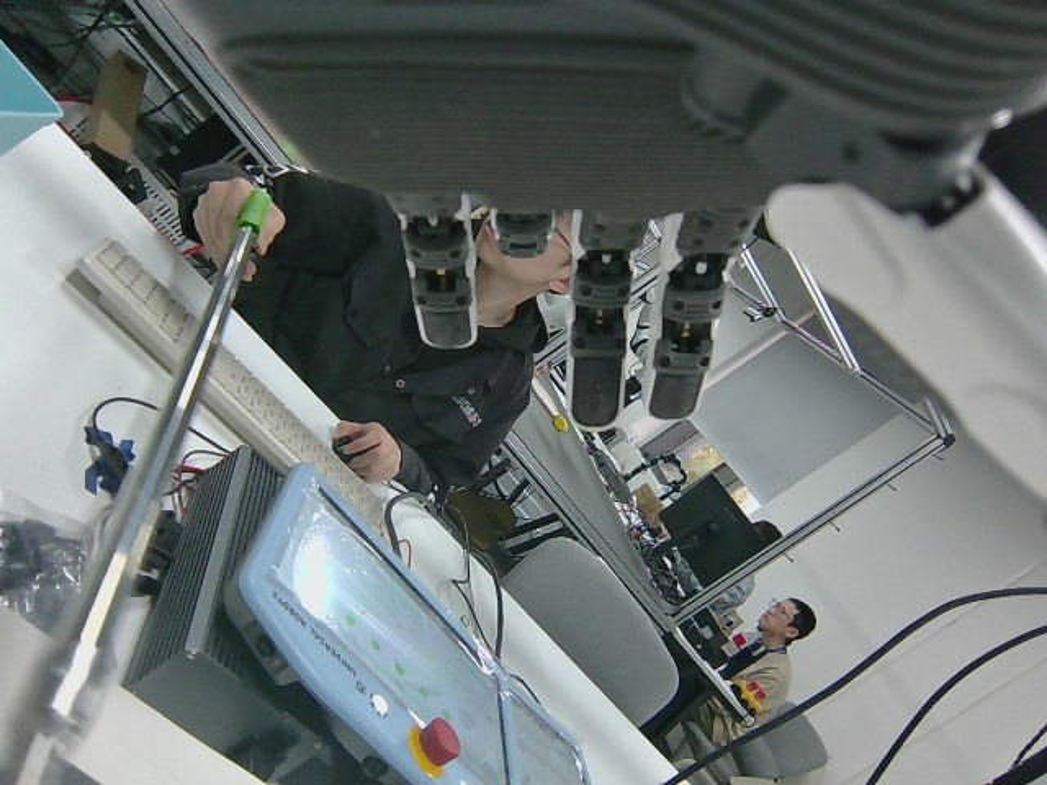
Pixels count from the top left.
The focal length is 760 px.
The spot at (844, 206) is 0.407 m above the tabletop.
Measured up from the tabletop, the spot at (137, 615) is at 0.015 m.
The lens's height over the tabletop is 0.379 m.
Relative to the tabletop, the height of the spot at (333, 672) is 0.116 m.
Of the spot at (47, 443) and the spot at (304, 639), the spot at (304, 639) is higher.
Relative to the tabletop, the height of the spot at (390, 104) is 0.375 m.
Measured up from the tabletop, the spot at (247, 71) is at 0.365 m.
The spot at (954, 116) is 0.414 m above the tabletop.
